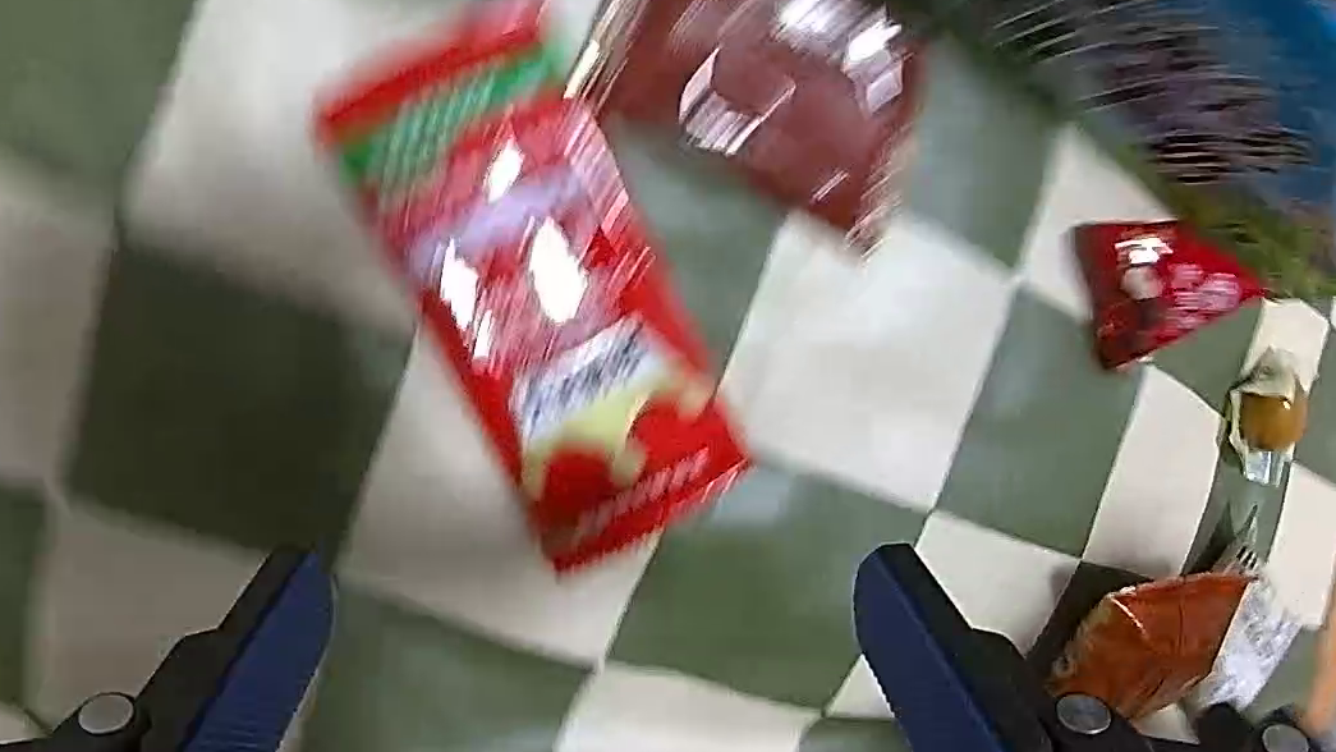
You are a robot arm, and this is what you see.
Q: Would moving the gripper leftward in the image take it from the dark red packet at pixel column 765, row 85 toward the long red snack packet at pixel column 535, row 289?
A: yes
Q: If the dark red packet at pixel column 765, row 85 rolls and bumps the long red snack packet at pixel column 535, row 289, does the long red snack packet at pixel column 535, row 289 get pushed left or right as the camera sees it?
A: left
